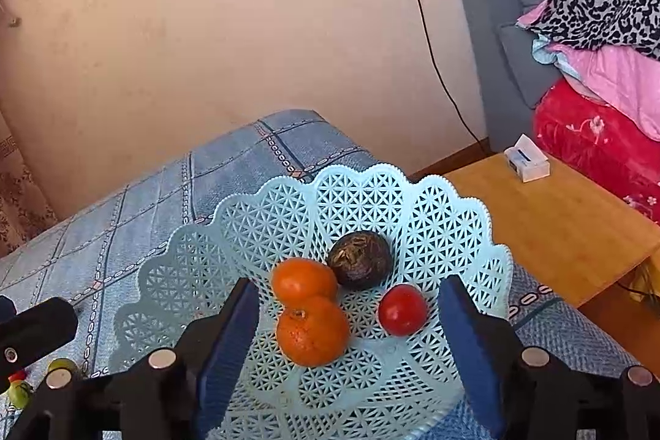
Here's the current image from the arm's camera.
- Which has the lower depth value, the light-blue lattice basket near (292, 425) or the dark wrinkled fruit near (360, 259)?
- The light-blue lattice basket.
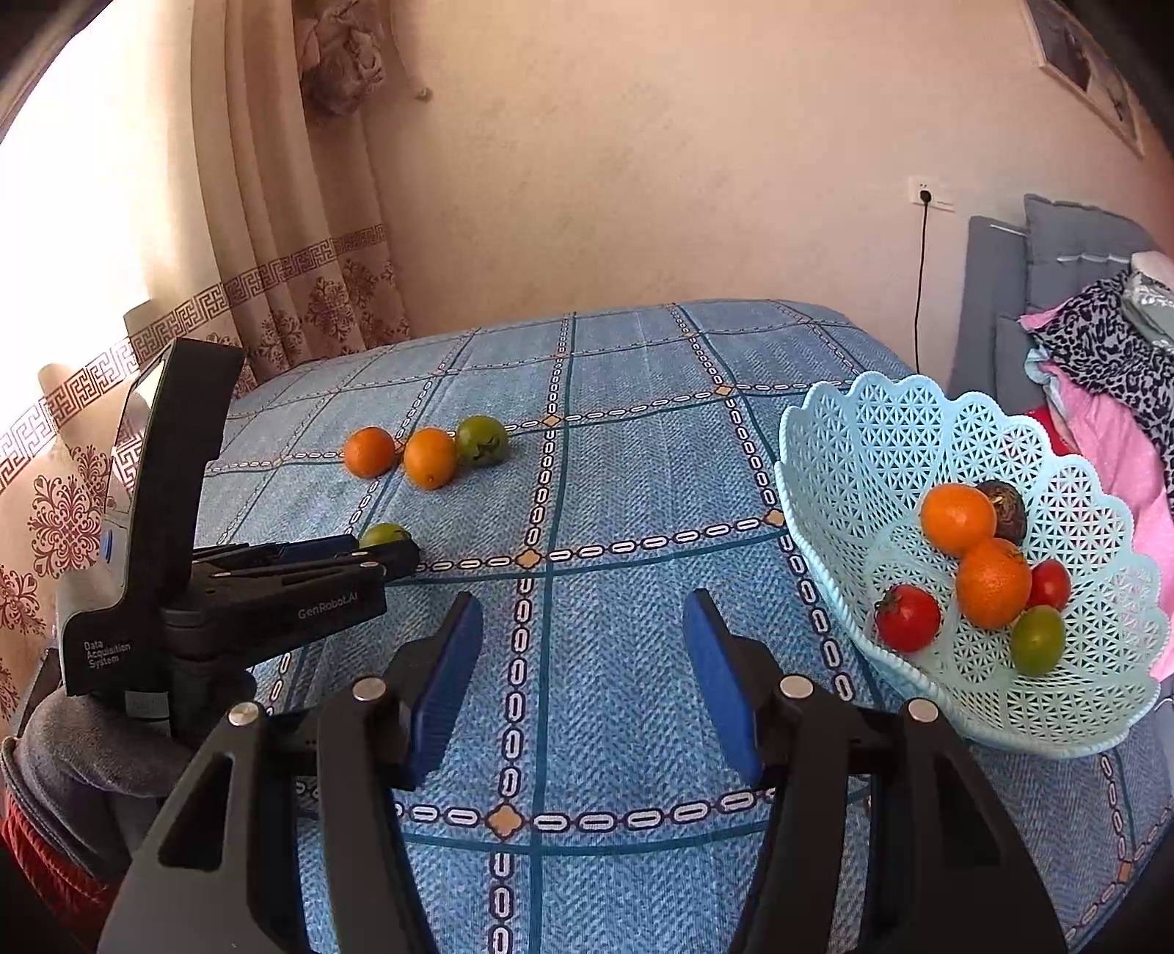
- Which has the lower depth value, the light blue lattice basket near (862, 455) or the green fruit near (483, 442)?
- The light blue lattice basket.
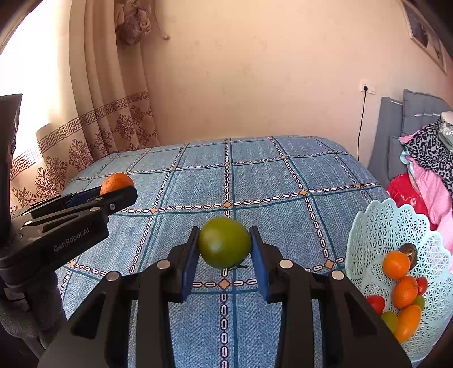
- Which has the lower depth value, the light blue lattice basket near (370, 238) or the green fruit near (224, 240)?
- The green fruit.
